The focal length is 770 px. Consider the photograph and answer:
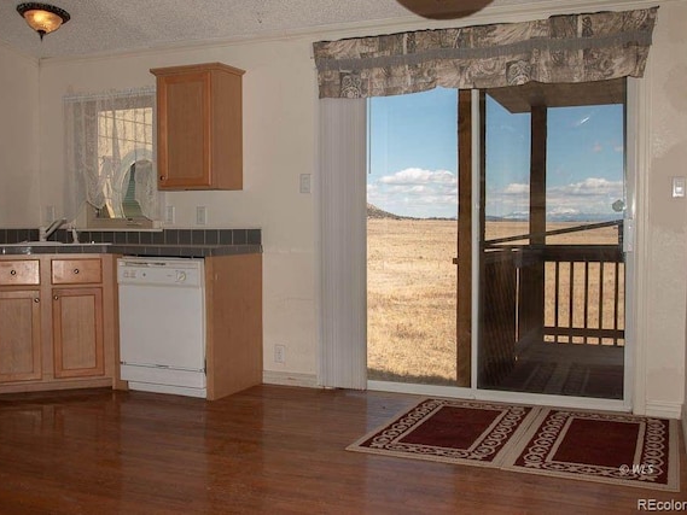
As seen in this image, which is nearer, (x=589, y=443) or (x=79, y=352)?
(x=589, y=443)

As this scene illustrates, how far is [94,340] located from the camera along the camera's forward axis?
489cm

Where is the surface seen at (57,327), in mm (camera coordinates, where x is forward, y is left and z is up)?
(4828, 1806, -442)

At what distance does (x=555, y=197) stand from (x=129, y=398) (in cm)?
279

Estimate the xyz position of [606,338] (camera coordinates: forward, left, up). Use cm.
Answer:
(434, -148, -45)

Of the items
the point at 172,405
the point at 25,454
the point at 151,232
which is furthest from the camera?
the point at 151,232

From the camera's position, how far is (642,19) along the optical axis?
13.3ft

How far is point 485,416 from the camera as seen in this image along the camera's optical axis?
4.16m

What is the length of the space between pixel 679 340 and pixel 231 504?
2.58 m

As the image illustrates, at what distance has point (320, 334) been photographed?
494 centimetres

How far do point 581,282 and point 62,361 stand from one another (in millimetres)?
3197

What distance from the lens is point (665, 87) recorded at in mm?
4086

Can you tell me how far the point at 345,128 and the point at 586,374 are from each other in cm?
204

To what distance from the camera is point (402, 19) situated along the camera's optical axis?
462cm

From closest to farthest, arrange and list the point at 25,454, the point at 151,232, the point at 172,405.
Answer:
the point at 25,454, the point at 172,405, the point at 151,232

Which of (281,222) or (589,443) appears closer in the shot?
(589,443)

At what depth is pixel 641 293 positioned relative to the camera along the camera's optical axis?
4.18 meters

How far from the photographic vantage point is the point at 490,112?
4.54m

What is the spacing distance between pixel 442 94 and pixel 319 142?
32.5 inches

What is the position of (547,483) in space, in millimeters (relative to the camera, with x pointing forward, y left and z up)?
(3129, -825, -913)

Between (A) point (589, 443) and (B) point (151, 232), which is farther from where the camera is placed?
(B) point (151, 232)

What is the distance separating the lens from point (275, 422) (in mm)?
4088

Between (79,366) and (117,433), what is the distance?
1.16 meters
